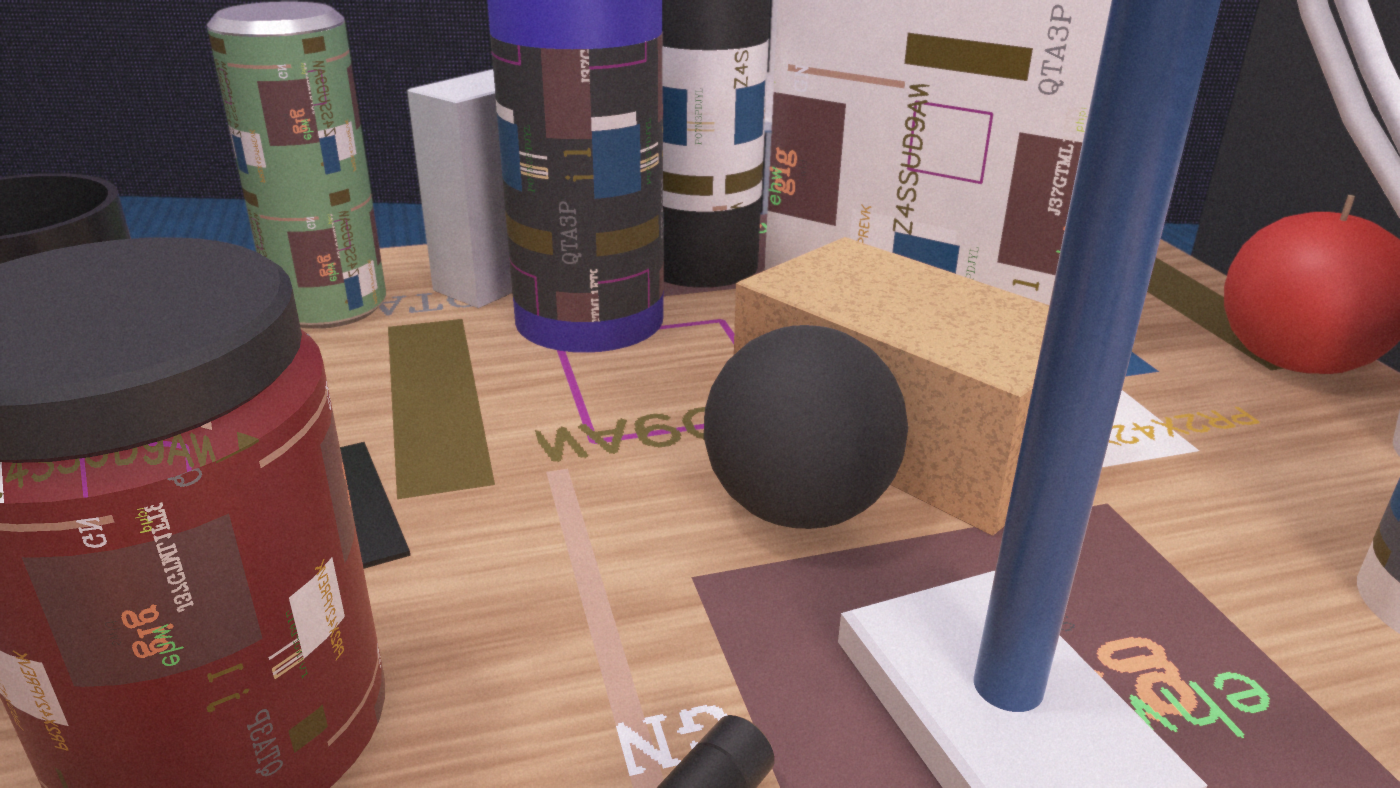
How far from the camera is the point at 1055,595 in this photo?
0.239 meters

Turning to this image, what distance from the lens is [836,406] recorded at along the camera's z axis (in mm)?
306

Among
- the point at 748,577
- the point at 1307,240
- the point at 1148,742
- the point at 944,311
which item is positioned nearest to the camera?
the point at 1148,742

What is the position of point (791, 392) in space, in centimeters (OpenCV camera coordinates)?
(2.7, 0.0, 30.7)

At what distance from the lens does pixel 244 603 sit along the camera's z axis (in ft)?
0.684

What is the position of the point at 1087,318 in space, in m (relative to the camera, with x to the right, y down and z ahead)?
(0.077, -0.015, 0.204)

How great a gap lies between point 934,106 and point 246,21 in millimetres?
284

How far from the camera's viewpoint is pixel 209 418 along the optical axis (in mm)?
192

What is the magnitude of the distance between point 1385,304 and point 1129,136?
291mm

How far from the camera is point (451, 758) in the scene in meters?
0.261

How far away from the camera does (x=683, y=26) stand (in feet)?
1.483

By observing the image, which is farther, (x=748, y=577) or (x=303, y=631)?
(x=748, y=577)

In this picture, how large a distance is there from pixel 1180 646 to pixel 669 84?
0.313 meters

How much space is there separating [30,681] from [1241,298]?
0.439 metres

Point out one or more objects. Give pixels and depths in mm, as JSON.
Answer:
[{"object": "can", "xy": [301, 153], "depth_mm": 425}]

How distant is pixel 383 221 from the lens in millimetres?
2857

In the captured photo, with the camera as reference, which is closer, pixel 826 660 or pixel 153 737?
pixel 153 737

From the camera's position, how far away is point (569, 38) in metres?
0.385
